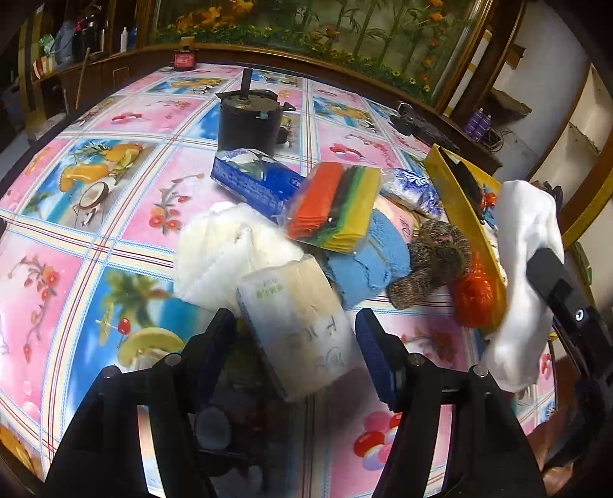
Operator: Is the point at [268, 274] less than 20 cm out from the lens? Reply YES or NO.
Robot: YES.
Operator: The point at [327, 178] — depth? Tell me briefly.
Robot: Maybe 15.1 cm.
Operator: which is deeper the point at [281, 439] or the point at [151, 369]
Answer in a sentence.
Robot: It would be the point at [281, 439].
